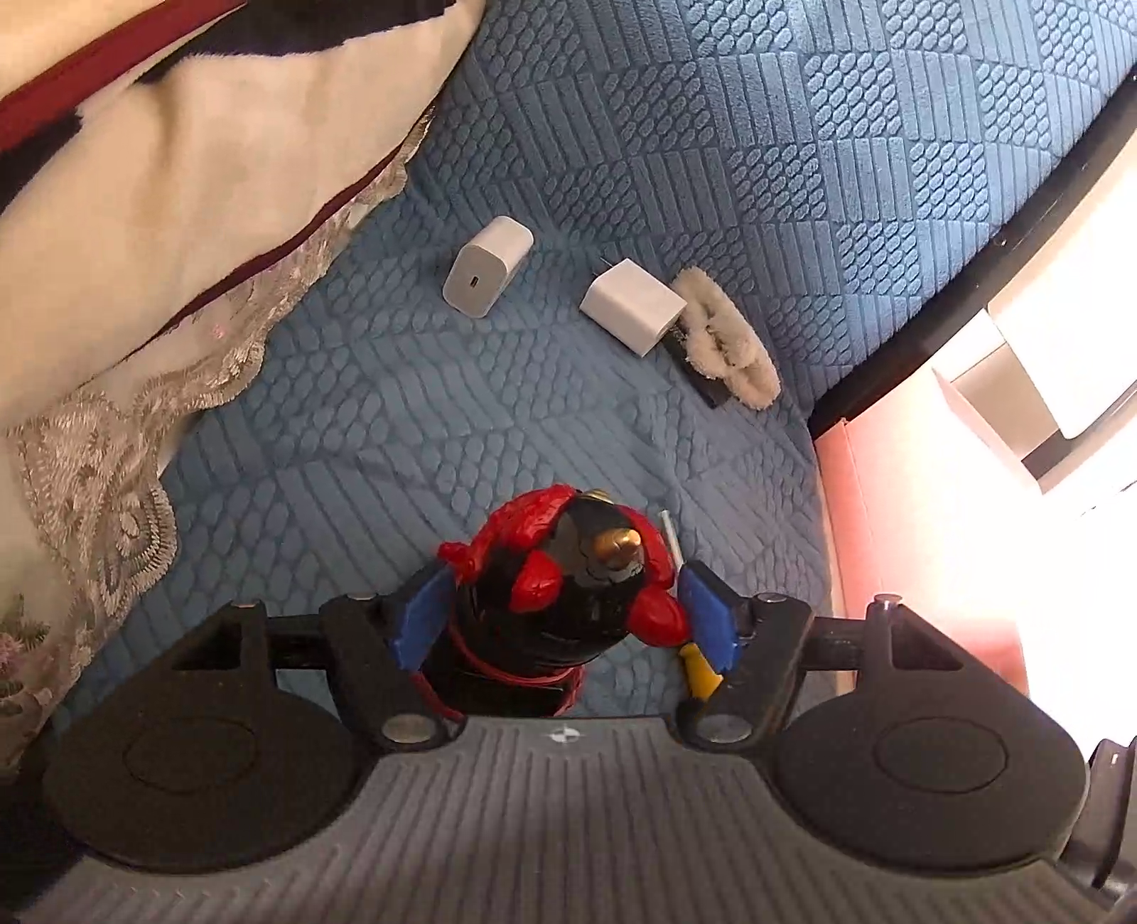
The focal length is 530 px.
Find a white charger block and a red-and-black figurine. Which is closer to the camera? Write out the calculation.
White charger block: pixel (629, 303), depth ≈ 32.2 cm
Red-and-black figurine: pixel (562, 572), depth ≈ 12.5 cm
Comparison: 12.5 < 32.2
Answer: red-and-black figurine
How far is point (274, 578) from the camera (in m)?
0.165
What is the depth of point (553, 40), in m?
0.238
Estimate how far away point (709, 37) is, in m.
0.229
